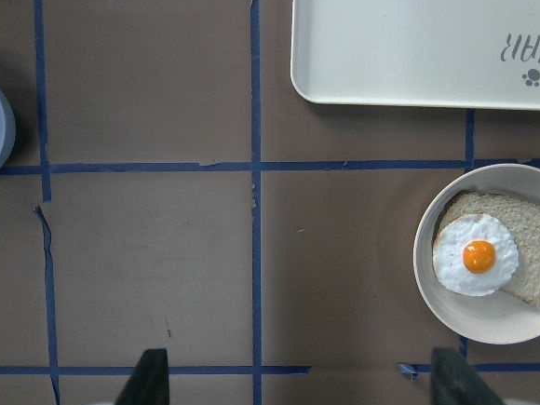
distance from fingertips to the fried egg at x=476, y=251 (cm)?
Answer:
37.5 centimetres
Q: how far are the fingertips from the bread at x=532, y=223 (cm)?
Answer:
42.9 centimetres
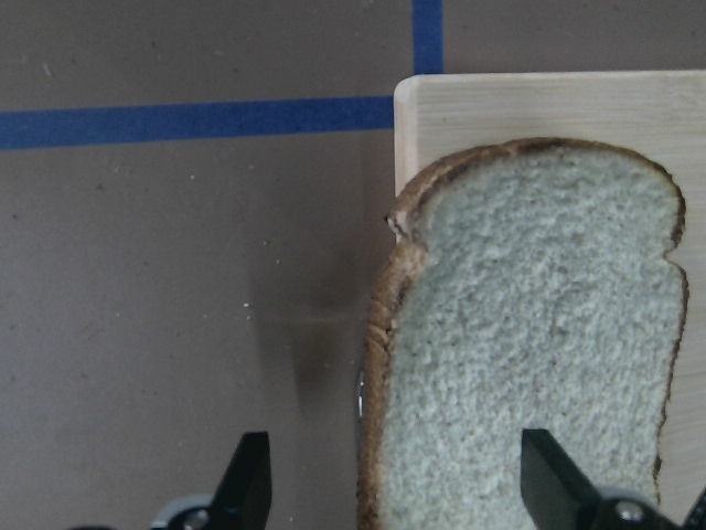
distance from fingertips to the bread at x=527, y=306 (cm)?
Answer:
6.1 centimetres
